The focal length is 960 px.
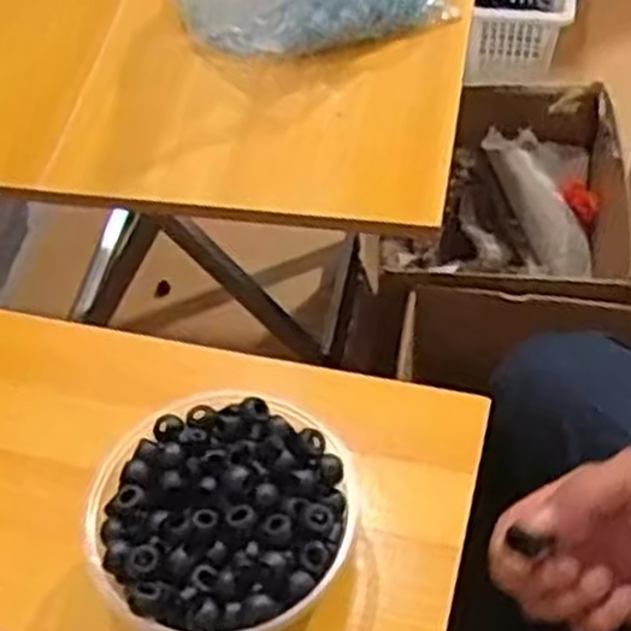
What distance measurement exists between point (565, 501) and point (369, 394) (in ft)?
0.596

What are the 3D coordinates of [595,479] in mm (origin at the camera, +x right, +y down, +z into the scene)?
(130, 76, 434)

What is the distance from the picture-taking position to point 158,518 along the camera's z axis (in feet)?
1.648

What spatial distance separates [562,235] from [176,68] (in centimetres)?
53.7

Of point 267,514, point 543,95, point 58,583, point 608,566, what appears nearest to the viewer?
point 608,566

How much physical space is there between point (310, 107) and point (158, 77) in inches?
4.86

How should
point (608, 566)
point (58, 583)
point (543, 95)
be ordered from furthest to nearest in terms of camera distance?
point (543, 95), point (58, 583), point (608, 566)

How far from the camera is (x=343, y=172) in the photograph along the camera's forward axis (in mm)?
705

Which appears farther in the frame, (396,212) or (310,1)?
(310,1)

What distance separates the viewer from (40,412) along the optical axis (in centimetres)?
61.0

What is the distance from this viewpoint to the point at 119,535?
499 millimetres

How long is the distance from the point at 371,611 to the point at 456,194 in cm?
70.1

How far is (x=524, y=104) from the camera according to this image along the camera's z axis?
1119 mm

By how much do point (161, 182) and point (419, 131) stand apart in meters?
0.197

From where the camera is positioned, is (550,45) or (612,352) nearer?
(612,352)

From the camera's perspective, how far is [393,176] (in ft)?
2.293

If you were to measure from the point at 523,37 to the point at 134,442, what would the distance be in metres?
1.063

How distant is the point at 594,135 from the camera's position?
1.128 m

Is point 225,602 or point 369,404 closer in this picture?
point 225,602

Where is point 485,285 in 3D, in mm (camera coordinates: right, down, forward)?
(172, -29, 961)

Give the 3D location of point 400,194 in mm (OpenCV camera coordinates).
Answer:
(61, -86, 690)

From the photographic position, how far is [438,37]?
2.563ft

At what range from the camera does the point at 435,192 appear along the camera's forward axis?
0.688m
